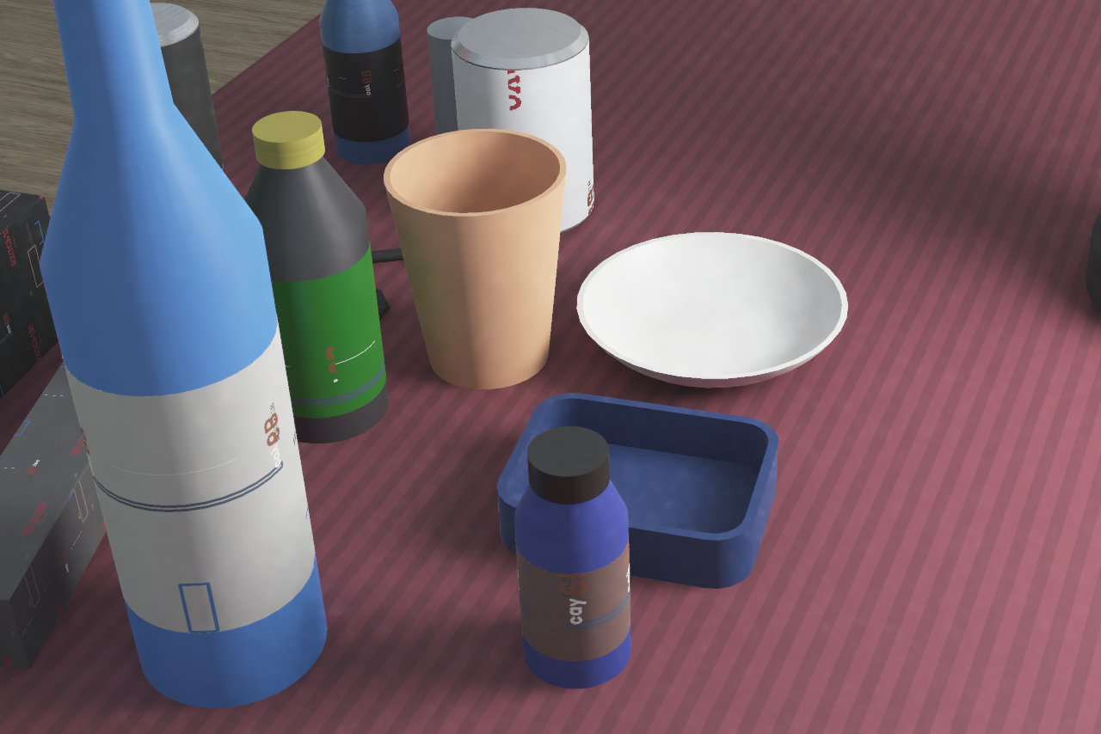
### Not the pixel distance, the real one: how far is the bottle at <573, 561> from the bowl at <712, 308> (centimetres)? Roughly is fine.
28

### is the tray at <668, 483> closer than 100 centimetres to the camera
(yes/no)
yes

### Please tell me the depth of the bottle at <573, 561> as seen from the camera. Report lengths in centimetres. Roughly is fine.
61

